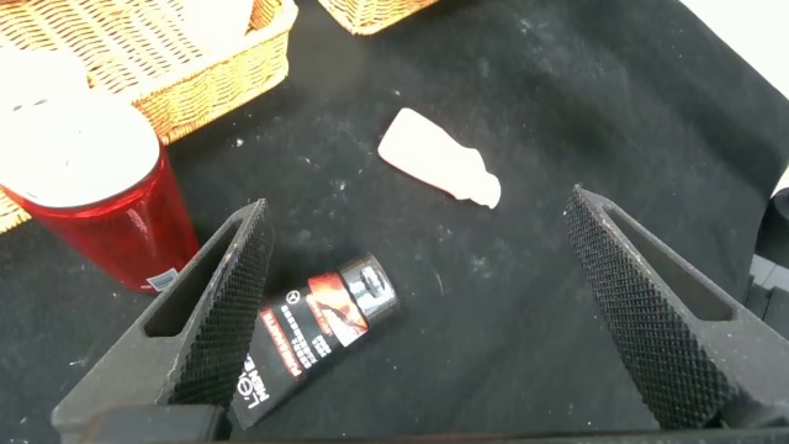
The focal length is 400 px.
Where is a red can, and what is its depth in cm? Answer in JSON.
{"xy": [105, 201], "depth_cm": 14.7}
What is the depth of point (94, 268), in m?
0.265
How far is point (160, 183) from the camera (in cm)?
16.8
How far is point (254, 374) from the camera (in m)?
0.258
